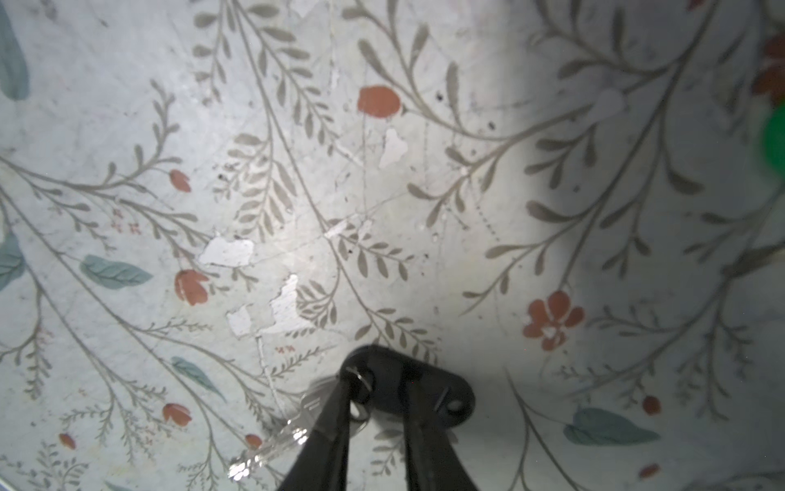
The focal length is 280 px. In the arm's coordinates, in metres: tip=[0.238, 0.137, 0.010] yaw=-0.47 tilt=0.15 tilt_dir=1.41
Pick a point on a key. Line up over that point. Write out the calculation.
Key: at (395, 369)
Going straight down, the gripper lands at: (375, 394)
Error right in the picture ≈ 0.008 m
Error up in the picture ≈ 0.009 m
Picture right, in the arm's axes = (cos(yaw), sin(yaw)) = (cos(-0.47), sin(-0.47)) = (0.892, -0.453)
Picture up, in the arm's axes = (-sin(yaw), cos(yaw)) = (0.453, 0.892)
Move = error right · picture right + error up · picture up = 0.008 · (0.892, -0.453) + 0.009 · (0.453, 0.892) = (0.011, 0.004) m
Goal = tip + move = (0.238, 0.137) + (0.011, 0.004) = (0.249, 0.141) m
Length of the move = √(0.011² + 0.004²) = 0.012 m
Already lined up (within 0.02 m)? 0.012 < 0.02, so yes
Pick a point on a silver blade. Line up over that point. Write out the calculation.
Silver blade: at (280, 440)
Going straight down, the gripper lands at: (375, 394)
Error right in the picture ≈ -0.038 m
Error up in the picture ≈ -0.028 m
Picture right, in the arm's axes = (cos(yaw), sin(yaw)) = (cos(-0.47), sin(-0.47)) = (0.892, -0.453)
Picture up, in the arm's axes = (-sin(yaw), cos(yaw)) = (0.453, 0.892)
Move = error right · picture right + error up · picture up = -0.038 · (0.892, -0.453) + (-0.028) · (0.453, 0.892) = (-0.047, -0.008) m
Goal = tip + move = (0.238, 0.137) + (-0.047, -0.008) = (0.191, 0.129) m
Length of the move = √((-0.047)² + (-0.008)²) = 0.048 m
Already lined up (within 0.02 m)? 0.048 ≥ 0.02, so no
